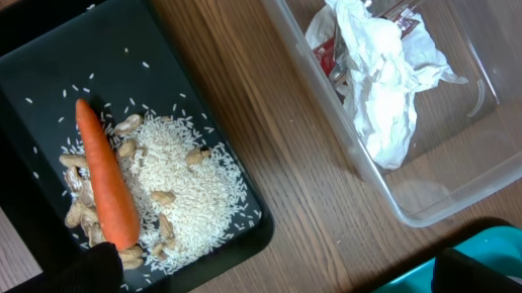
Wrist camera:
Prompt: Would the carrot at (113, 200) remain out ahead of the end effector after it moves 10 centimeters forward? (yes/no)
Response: yes

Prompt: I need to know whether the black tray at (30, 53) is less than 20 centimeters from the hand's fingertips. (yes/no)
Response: no

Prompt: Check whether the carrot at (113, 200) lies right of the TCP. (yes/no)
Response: no

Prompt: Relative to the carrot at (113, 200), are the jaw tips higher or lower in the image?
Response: lower

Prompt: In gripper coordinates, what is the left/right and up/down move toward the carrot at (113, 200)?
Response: left by 14.0 centimeters / down by 9.3 centimeters

